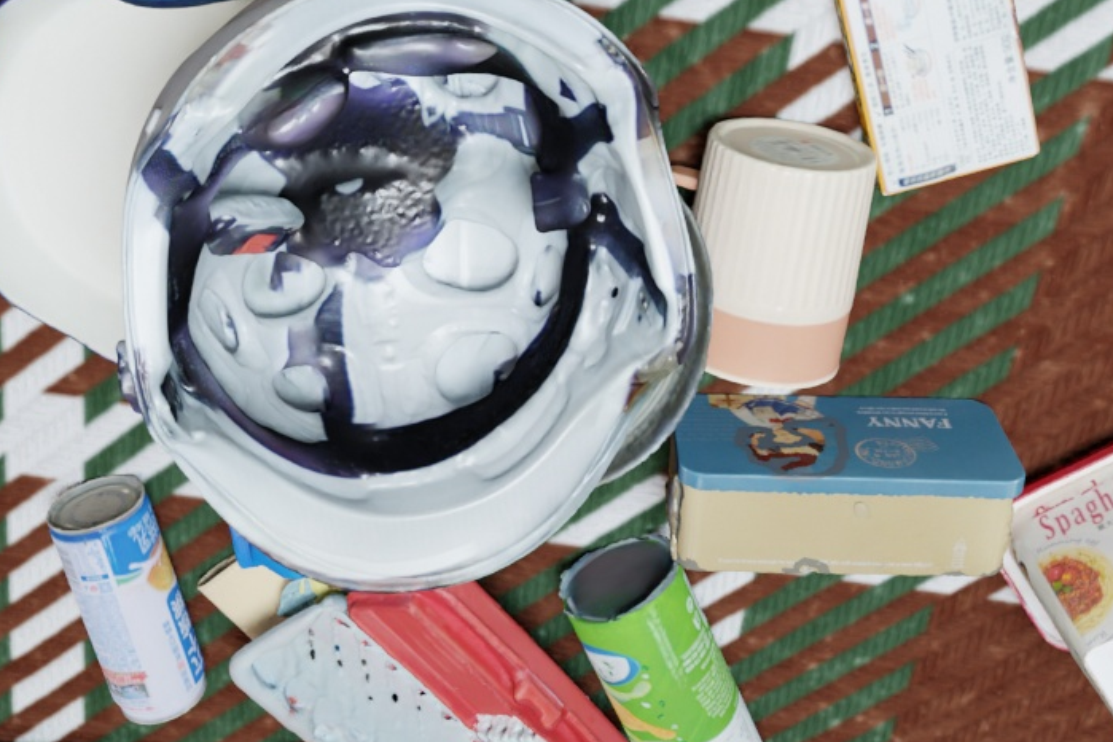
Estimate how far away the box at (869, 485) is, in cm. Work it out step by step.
Edge pixels: (672, 483), (1022, 490)
Actual size ≈ 17.7 cm
Apparent size = √((1022 − 672)² + (490 − 483)²) = 350 px
Focal length ≈ 1460 px
Depth = focal length × actual size / apparent size = 1460 × 17.7 / 350 = 73.8 cm
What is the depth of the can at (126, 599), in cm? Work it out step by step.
Edge pixels: (86, 480), (170, 720)
Actual size ≈ 14.0 cm
Apparent size = √((170 − 86)² + (720 − 480)²) = 254 px
Depth = focal length × actual size / apparent size = 1460 × 14.0 / 254 = 80.5 cm
